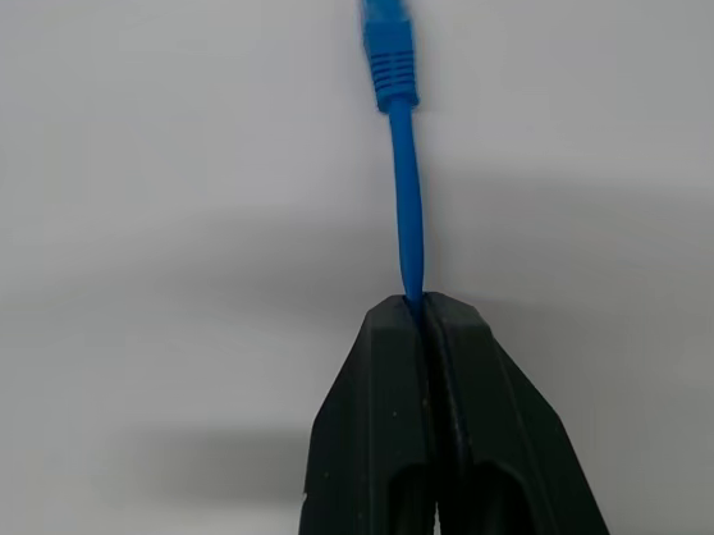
Euclidean the surface at (347,219)–the surface at (364,337) (mm) ... 45
estimated depth of the surface at (415,234) (mm) ... 94
lens-to-surface at (192,437) distance (mm) ... 105
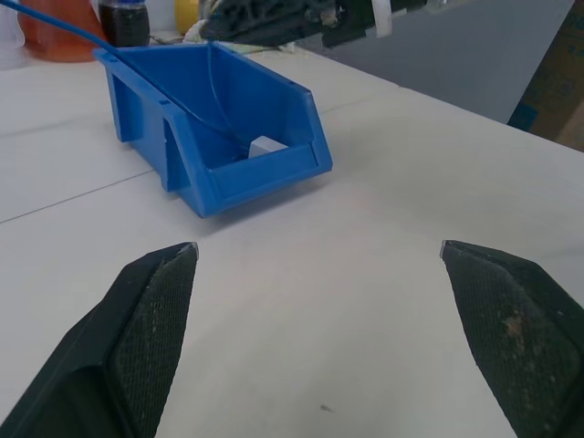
Euclidean the small white boxy coupler at (266,143)–the surface at (233,130) (mm) ... 74
estimated depth of the small white boxy coupler at (266,143) (mm) ... 309
lens-to-surface at (233,130) distance (mm) ... 367
